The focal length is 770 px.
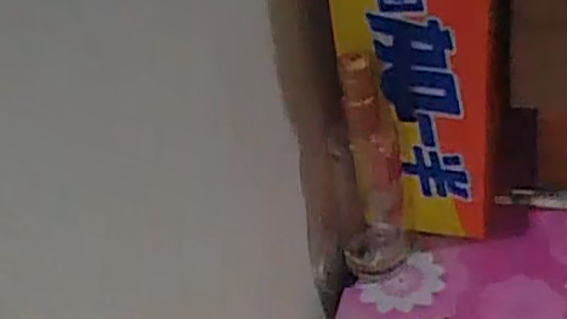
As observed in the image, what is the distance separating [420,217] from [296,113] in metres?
0.221

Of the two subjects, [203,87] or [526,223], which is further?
[526,223]

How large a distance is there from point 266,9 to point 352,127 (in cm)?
16.0

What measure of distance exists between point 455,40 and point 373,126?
0.118m

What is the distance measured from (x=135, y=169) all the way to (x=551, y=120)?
0.465 metres

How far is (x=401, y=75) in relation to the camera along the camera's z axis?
77.7 cm

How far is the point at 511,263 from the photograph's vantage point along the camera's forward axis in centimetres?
84.5

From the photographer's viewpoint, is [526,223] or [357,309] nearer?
[357,309]

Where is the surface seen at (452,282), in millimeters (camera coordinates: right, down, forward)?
(185, 135, 832)

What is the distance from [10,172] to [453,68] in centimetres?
46.5

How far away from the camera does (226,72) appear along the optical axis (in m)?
0.744

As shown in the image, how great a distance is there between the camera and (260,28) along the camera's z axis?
693 mm

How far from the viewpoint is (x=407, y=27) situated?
0.745 meters

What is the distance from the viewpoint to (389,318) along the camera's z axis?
806 mm

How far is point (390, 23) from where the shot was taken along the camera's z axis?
749mm

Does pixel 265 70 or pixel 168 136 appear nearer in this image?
pixel 265 70

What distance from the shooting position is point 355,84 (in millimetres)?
747

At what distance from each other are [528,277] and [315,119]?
299mm

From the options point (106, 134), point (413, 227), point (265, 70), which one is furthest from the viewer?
point (413, 227)

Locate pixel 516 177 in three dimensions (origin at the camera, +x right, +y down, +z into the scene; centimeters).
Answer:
(29.4, 2.3, 94.8)

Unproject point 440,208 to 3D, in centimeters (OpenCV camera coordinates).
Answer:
(17.9, 5.6, 86.9)

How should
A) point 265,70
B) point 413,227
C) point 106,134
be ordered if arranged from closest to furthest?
point 265,70 < point 106,134 < point 413,227

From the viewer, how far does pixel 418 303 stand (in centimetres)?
82.1
